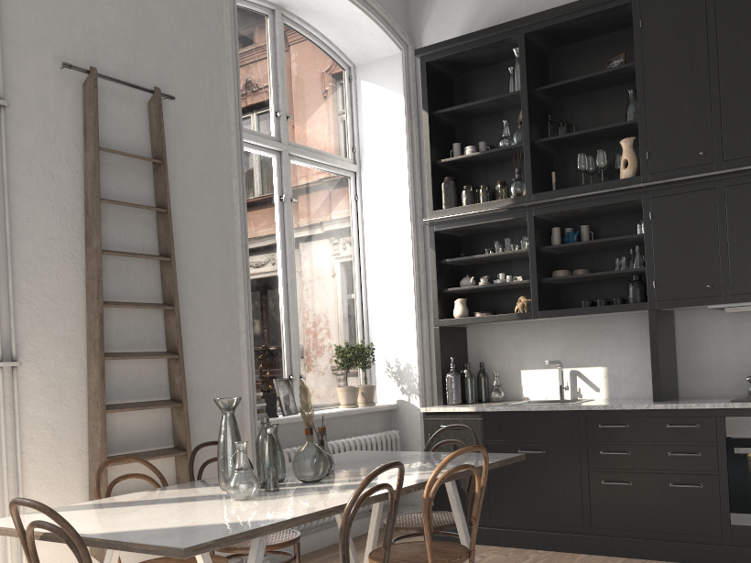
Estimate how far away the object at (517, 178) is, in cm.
566.7
